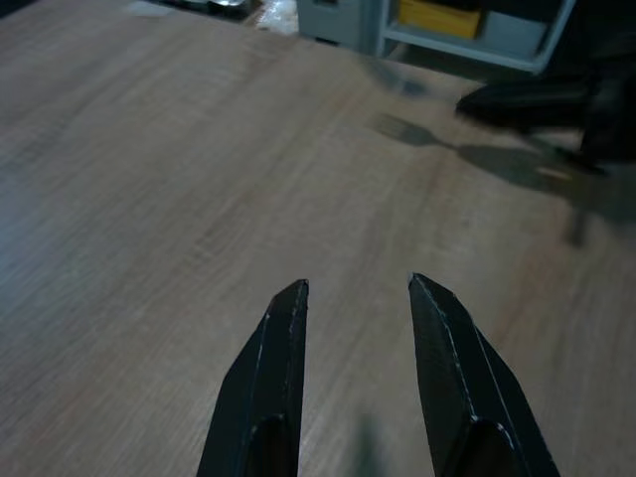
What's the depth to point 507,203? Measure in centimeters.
25.5 centimeters.

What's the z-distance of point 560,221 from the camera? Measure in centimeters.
24.6 centimeters.

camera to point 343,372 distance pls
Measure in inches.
7.6 inches.

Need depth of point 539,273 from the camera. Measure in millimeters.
225 millimeters.

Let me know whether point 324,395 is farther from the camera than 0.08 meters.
Yes.

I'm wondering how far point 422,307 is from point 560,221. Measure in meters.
0.196 meters.

